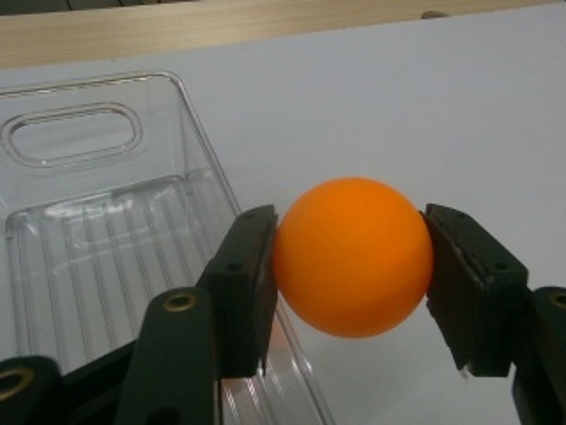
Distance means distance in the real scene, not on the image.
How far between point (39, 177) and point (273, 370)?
0.15 meters

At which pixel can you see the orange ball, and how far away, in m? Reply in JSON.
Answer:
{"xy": [354, 257], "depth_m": 0.069}

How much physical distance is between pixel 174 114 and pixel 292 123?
0.10m

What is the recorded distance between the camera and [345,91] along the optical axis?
302mm

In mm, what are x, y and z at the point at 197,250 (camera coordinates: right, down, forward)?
(-46, 21, 212)

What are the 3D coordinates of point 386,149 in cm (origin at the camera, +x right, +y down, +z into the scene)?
(7.5, -4.5, 27.3)

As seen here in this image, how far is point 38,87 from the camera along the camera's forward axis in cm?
16.4

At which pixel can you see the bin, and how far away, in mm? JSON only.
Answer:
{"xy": [71, 177], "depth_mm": 213}

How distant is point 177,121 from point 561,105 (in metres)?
0.34

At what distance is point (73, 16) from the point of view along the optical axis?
1.104 feet

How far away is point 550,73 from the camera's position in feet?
1.19

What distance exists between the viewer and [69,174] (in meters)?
0.21

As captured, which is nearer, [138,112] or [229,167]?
[138,112]

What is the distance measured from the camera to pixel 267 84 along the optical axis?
0.960 feet

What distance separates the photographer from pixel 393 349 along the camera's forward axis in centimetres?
19.5

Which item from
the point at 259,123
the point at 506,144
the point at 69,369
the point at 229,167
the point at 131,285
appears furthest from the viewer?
the point at 506,144

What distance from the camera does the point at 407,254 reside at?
0.234 feet

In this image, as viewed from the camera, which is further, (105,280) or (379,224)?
(105,280)

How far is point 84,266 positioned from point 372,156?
0.19 m
